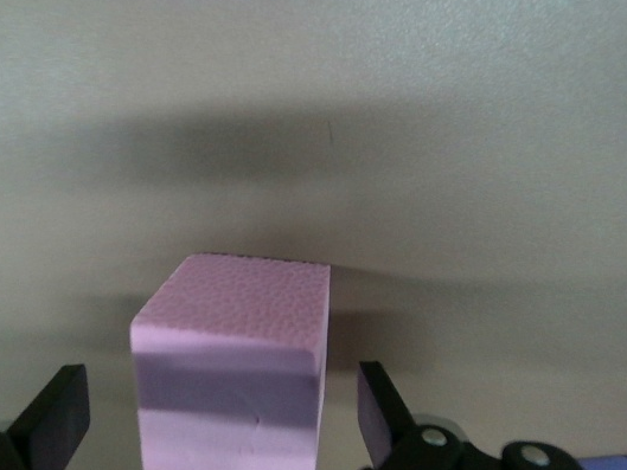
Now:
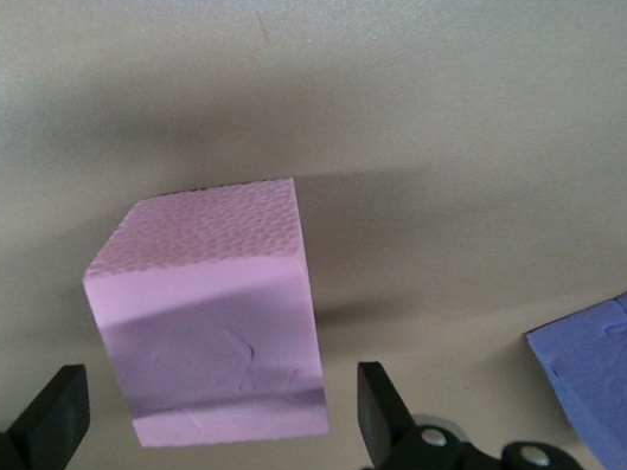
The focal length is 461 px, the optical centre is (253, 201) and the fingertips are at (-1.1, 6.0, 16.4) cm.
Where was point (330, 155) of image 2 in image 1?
[368, 254]
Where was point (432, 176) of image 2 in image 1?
[459, 293]
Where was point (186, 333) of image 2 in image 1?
[205, 390]
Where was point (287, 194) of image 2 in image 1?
[320, 283]
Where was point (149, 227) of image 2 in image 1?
[194, 286]
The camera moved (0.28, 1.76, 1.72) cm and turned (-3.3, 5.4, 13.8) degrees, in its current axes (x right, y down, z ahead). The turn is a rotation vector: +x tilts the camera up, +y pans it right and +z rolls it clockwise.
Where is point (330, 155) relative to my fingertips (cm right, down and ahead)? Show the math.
Match in image 1: (368, 254)
Lens distortion: small
With the camera's turn undone = (368, 254) rotated by (3.3, -5.4, -13.8) degrees = (329, 204)
Disparity in y = 204 − 155 = 49 px
Pixels from centre = 204 − 201 = 3 px
Depth = (focal length × move down − pixels from centre × move ahead) ÷ disparity = (461 × 1.76 − 3 × 1.72) ÷ 49 = (811.36 − 5.16) ÷ 49 = 806.2 ÷ 49 = 16.5 cm
Right of the camera = (x − centre x) × depth ÷ focal length = (330 − 253) × 16.5 ÷ 461 = 2.8 cm
Down from the camera = (y − centre y) × depth ÷ focal length = (155 − 201) × 16.5 ÷ 461 = -1.6 cm
Offset = (right, down, depth) − fingertips = (2.8, -1.6, 16.5) − (-1.1, 6.0, 16.4) = (3.9, -7.6, 0.1) cm
Between the fingers? no
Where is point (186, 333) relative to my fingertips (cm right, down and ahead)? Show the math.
Match in image 1: (205, 390)
Lens distortion: small
With the camera's turn undone = (205, 390) rotated by (3.3, -5.4, -13.8) degrees = (206, 373)
Disparity in y = 373 − 333 = 40 px
Pixels from centre = 373 − 201 = 172 px
Depth = (focal length × move down − pixels from centre × move ahead) ÷ disparity = (461 × 1.76 − 172 × 1.72) ÷ 40 = (811.36 − 295.84) ÷ 40 = 515.52 ÷ 40 = 12.9 cm
Right of the camera = (x − centre x) × depth ÷ focal length = (186 − 253) × 12.9 ÷ 461 = -1.9 cm
Down from the camera = (y − centre y) × depth ÷ focal length = (333 − 201) × 12.9 ÷ 461 = 3.7 cm
Offset = (right, down, depth) − fingertips = (-1.9, 3.7, 12.9) − (-1.1, 6.0, 16.4) = (-0.8, -2.3, -3.5) cm
Between the fingers? no
